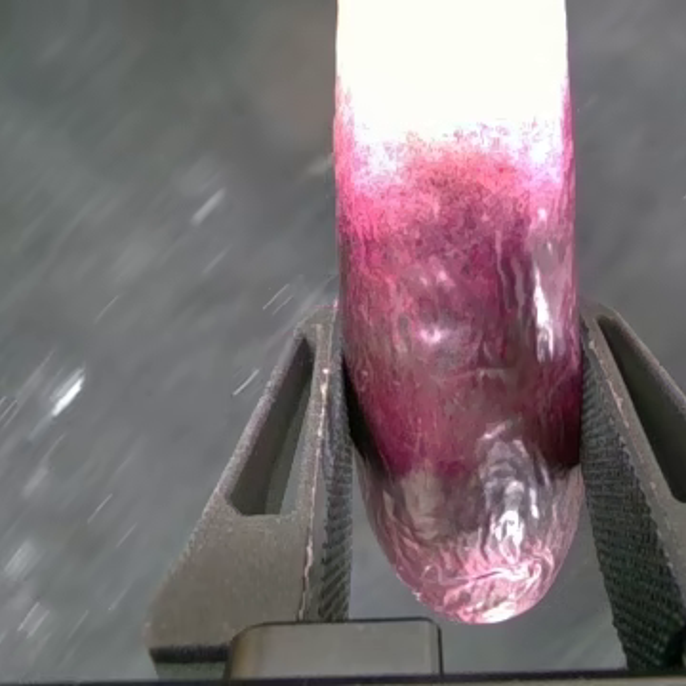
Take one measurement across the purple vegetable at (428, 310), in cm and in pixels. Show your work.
Actual size ≈ 4.0 cm
Edges: (344, 314), (578, 304)
Apparent size = √((578 − 344)² + (314 − 304)²) = 234 px
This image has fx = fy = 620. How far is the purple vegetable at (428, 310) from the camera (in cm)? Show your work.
Distance = focal length × actual size / apparent size = 620 × 4.0 / 234 = 10.6 cm
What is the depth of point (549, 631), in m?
0.239
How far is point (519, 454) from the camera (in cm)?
10.3
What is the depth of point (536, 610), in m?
0.234
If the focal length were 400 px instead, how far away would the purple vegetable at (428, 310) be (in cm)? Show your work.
Distance = focal length × actual size / apparent size = 400 × 4.0 / 234 = 6.8 cm
